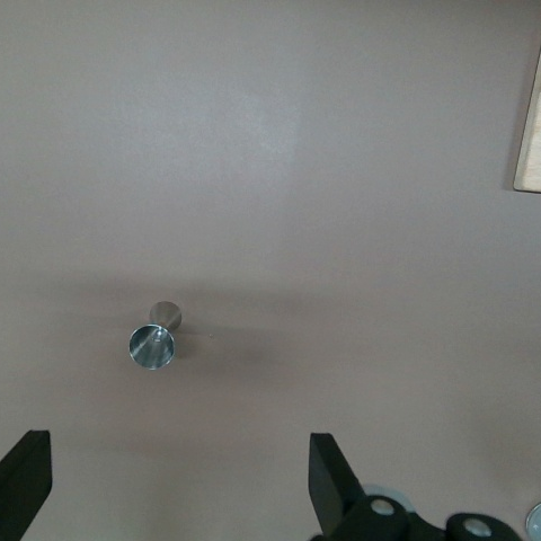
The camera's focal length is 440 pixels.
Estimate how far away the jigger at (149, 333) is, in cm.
44.0
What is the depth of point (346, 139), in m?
0.52
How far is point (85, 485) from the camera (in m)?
0.60
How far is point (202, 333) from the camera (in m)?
0.56
